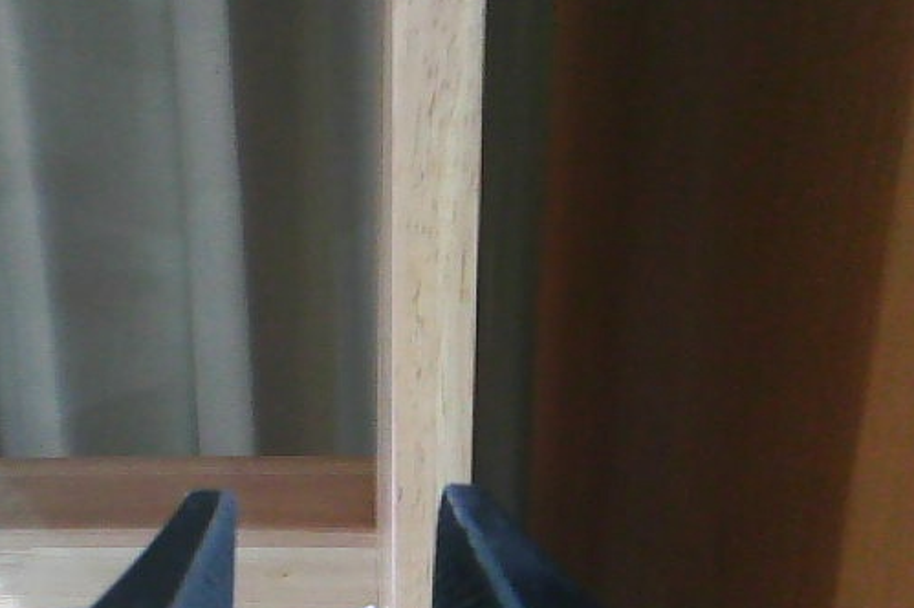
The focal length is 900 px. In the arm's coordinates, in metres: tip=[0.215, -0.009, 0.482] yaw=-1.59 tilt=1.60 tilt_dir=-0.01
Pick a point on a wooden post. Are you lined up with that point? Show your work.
Wooden post: pixel (427, 282)
Going straight down, the gripper lands: below the picture
Offset right in the picture: about 0.016 m
Offset up in the picture: about 0.045 m
Picture right, in the arm's axes = (cos(yaw), sin(yaw)) = (cos(-1.59), sin(-1.59)) = (-0.019, -1.000)
Picture up, in the arm's axes = (-sin(yaw), cos(yaw)) = (1.000, -0.019)
Move = offset right * picture right + offset up * picture up = 0.016 * (-0.019, -1.000) + 0.045 * (1.000, -0.019) = (0.045, -0.017) m
Target = tip + move = (0.215, -0.009) + (0.045, -0.017) = (0.260, -0.026) m
Distance to move = sqrt(0.045^2 + (-0.017)^2) = 0.048 m
Lined up (within 0.02 m)? 0.048 >= 0.02, so no
